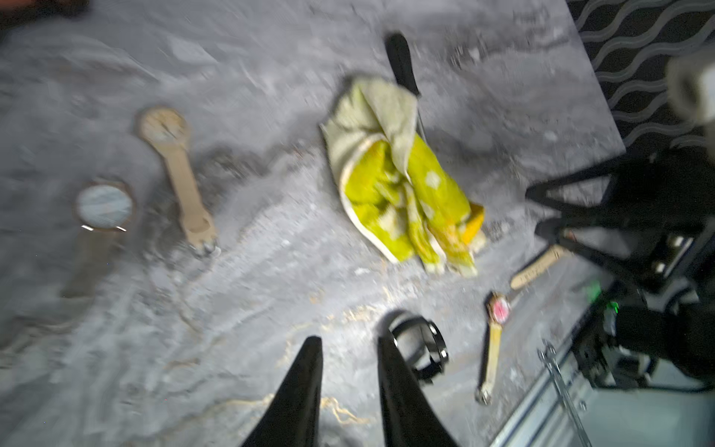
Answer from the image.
Input: Would panning the wrist camera slightly left bring the pale wooden watch at x=164, y=125 nearer the image centre?
Output: Yes.
Input: Would the pale wooden watch at x=164, y=125 be right of centre in a horizontally flipped copy of this image?
Output: Yes.
Input: If a printer prints this photo starting from its bottom edge, which of the round light-dialled watch at x=104, y=205 or the pale wooden watch at x=164, y=125 gets printed first?
Output: The round light-dialled watch.
